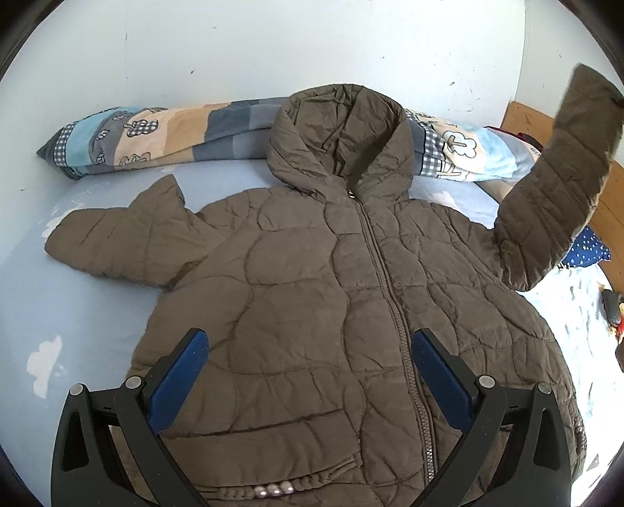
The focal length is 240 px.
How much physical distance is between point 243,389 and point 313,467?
77mm

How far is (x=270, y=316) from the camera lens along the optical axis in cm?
20.1

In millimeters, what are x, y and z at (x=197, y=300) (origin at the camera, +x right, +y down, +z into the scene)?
(-105, 37, 203)

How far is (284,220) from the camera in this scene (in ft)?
1.012

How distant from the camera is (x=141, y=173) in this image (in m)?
0.508

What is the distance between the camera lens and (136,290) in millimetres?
248

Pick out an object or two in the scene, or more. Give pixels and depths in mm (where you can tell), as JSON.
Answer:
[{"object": "blue blanket", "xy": [78, 312]}, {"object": "long patchwork pillow", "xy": [164, 133], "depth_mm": 502}, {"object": "brown quilted hooded jacket", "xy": [312, 296], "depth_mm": 220}]

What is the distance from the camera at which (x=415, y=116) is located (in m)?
0.688

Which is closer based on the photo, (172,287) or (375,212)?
(172,287)

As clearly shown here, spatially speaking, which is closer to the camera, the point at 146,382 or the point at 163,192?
the point at 146,382

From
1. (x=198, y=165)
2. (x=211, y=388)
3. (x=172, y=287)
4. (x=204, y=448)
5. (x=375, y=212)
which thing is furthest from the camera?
(x=198, y=165)

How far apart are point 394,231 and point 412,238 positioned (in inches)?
1.06

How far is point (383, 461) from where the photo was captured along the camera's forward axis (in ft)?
0.390

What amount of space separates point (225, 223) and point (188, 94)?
941mm

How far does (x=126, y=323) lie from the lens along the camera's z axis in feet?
0.698

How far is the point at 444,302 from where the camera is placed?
0.731ft

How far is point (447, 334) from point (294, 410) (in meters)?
0.156

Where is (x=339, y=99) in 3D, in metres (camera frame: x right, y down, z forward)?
(0.054, -0.315, 0.392)
